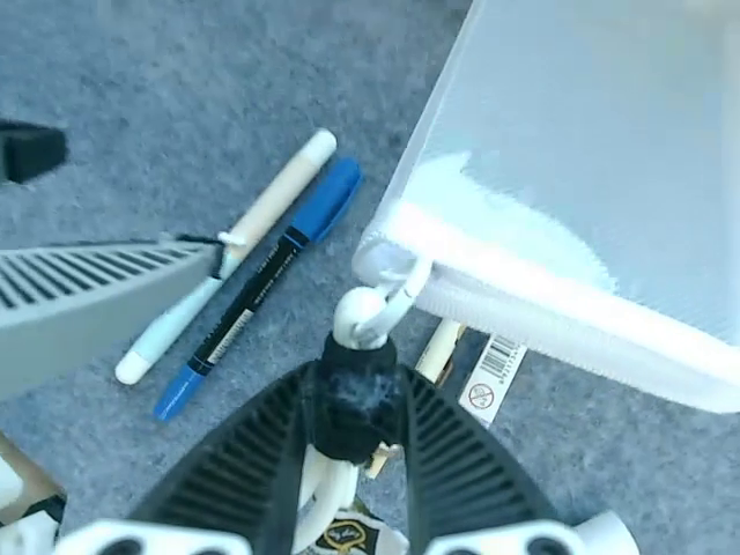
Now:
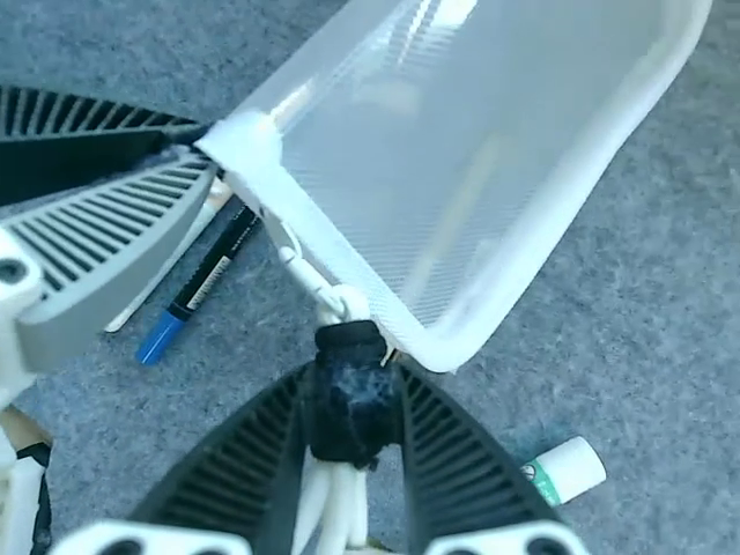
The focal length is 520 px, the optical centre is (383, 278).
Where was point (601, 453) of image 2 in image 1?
[632, 528]
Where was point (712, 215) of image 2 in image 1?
out of view
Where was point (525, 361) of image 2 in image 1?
[555, 427]
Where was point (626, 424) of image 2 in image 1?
[658, 498]
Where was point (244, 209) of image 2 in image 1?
[268, 262]
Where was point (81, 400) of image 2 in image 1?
[97, 453]
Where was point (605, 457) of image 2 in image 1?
[636, 532]
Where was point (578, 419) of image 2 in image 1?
[609, 490]
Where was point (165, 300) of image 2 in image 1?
[186, 352]
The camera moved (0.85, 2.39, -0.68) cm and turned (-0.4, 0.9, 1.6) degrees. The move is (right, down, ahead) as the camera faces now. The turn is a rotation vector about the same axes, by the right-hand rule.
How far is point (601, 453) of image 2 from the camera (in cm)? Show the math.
Same point in image 1: (632, 528)
Lens distortion: small
With the camera's turn undone = (632, 528) rotated by (0.4, -0.9, -1.6) degrees = (628, 515)
Disparity in y = 515 - 453 = 62 px
Pixels from centre = 515 - 278 = 237 px
Depth = (focal length · move down - pixels from centre · move ahead) / disparity = (520 · 2.39 - 237 · (-0.68)) / 62 = (1242.8 - (-161.16)) / 62 = 1403.96 / 62 = 22.6 cm
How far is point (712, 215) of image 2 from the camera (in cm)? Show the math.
Same point in image 1: out of view, so can't triangulate
Depth ≈ 24.5 cm
